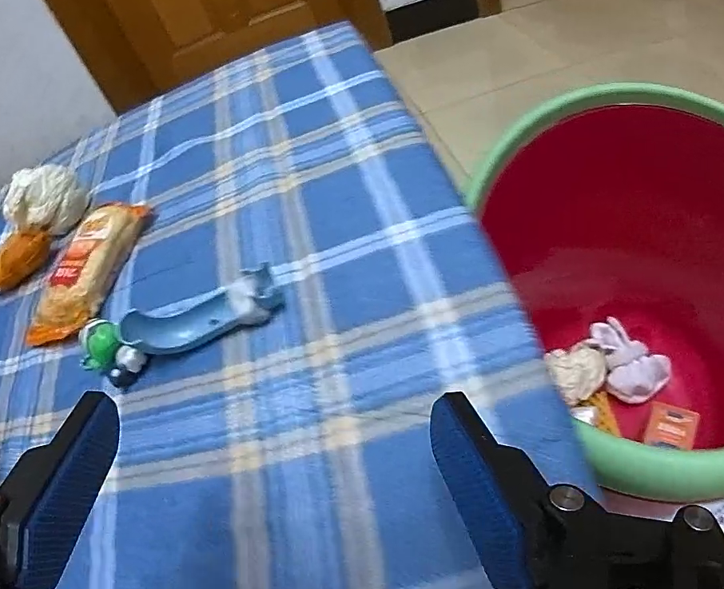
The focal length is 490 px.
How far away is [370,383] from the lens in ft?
0.598

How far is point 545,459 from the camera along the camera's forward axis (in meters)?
0.148

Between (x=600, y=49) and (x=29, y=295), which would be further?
(x=600, y=49)

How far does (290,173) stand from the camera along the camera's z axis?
27.3cm

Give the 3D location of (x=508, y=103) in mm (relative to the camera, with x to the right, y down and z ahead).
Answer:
(401, -490, 1196)

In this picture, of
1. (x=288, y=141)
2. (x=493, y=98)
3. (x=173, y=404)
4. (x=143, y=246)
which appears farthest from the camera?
(x=493, y=98)

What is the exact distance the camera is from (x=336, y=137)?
28.3cm

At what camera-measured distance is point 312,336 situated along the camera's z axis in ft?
0.663

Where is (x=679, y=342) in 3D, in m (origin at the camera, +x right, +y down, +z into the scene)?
(0.290, 0.046, 0.379)

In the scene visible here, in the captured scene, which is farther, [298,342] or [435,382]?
[298,342]

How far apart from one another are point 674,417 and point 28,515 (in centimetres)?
41.7

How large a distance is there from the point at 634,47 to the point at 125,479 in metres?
1.645

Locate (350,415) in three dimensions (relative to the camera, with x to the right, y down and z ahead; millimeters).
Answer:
(-3, 44, 177)

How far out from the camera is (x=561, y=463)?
14.6 cm

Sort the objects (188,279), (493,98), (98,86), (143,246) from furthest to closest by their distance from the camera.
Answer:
(98,86), (493,98), (143,246), (188,279)

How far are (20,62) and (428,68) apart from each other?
1333mm

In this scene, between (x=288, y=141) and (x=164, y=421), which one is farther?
(x=288, y=141)

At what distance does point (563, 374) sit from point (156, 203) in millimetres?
337

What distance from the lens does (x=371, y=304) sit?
20.4cm

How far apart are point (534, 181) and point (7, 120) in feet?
5.815

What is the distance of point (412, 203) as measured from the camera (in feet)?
0.762

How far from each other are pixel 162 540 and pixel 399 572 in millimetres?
89

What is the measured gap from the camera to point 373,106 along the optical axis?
0.290 m
